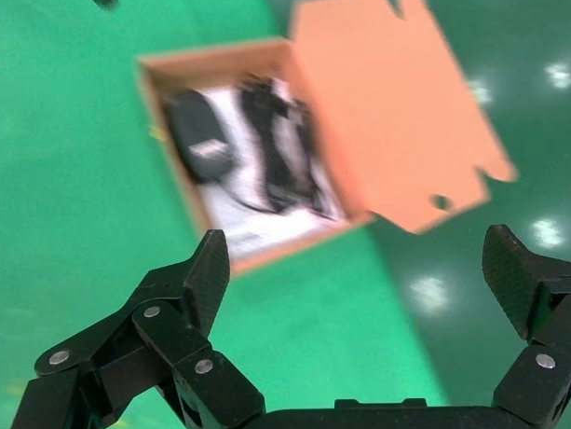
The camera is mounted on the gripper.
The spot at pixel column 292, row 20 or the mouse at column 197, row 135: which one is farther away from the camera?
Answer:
The spot at pixel column 292, row 20
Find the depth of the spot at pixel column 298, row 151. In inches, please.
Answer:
19.1 in
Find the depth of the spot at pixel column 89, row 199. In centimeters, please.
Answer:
41.5 cm
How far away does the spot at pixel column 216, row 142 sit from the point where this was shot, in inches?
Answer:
17.5 in
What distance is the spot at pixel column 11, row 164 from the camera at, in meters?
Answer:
0.403 m
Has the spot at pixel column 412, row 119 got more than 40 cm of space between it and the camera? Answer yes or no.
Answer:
Yes
